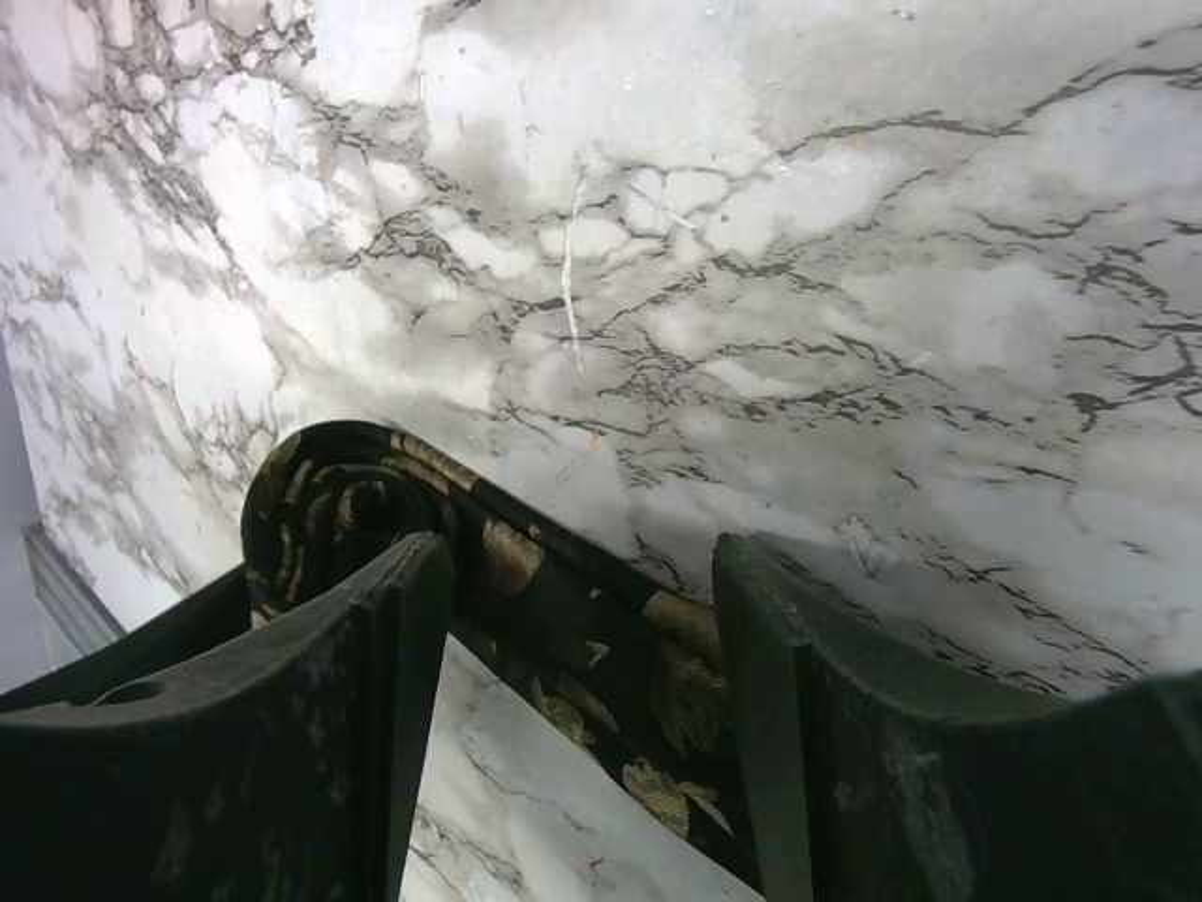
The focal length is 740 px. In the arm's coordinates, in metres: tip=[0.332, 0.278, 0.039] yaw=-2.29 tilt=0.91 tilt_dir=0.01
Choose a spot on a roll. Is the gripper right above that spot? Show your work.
Roll: pixel (329, 498)
Going straight down, the gripper lands at: (646, 524)
Gap right in the picture ≈ -0.084 m
Gap up in the picture ≈ -0.002 m
Picture right, in the arm's axes = (cos(yaw), sin(yaw)) = (cos(-2.29), sin(-2.29)) = (-0.659, -0.752)
Picture up, in the arm's axes = (-sin(yaw), cos(yaw)) = (0.752, -0.659)
Move = gap right × picture right + gap up × picture up = -0.084 × (-0.659, -0.752) + (-0.002) × (0.752, -0.659) = (0.054, 0.064) m
Target = tip + move = (0.332, 0.278) + (0.054, 0.064) = (0.386, 0.342) m
Distance to move = √(0.054² + 0.064²) = 0.084 m
Lined up (within 0.02 m)? 0.084 ≥ 0.02, so no
